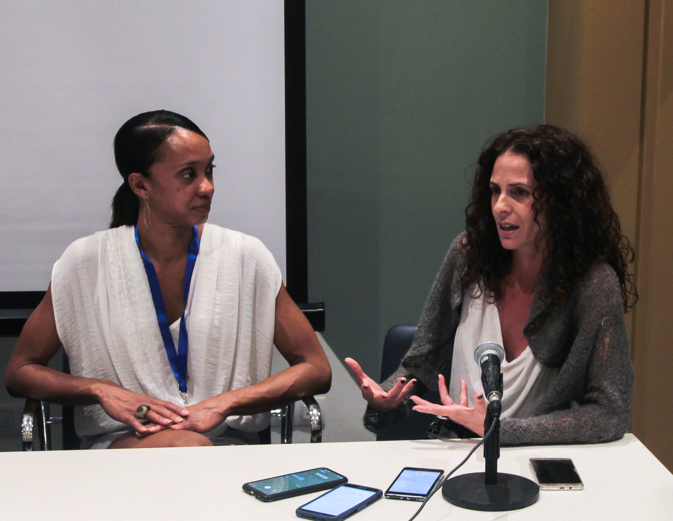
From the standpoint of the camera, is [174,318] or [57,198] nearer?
[174,318]

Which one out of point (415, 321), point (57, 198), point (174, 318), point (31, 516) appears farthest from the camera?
point (415, 321)

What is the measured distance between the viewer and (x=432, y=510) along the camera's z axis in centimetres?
110

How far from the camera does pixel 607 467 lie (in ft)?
4.15

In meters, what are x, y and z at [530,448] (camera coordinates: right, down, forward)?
(0.40, 0.38, 1.37)

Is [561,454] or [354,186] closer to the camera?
[561,454]

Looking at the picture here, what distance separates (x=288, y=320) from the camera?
81.9 inches

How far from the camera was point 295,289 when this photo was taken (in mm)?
2527

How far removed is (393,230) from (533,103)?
2.61 feet

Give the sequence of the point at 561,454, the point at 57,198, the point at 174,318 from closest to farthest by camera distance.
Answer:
the point at 561,454 < the point at 174,318 < the point at 57,198

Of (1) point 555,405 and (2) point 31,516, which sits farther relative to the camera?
(1) point 555,405

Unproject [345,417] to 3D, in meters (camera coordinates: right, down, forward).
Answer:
(0.04, 0.65, 2.75)

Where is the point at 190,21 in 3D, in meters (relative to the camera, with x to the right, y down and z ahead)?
(-0.53, -0.87, 2.44)

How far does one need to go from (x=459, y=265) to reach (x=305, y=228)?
0.81m

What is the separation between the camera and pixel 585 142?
2.31 metres

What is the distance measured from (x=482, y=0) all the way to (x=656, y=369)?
5.33 feet

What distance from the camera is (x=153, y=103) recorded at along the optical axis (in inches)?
96.7

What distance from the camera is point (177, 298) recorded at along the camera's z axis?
2.06 meters

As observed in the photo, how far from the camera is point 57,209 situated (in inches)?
95.2

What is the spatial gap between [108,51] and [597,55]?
178 centimetres

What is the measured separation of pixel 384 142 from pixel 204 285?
43.3 inches

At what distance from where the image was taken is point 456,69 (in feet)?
9.12

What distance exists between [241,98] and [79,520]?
1.72 metres
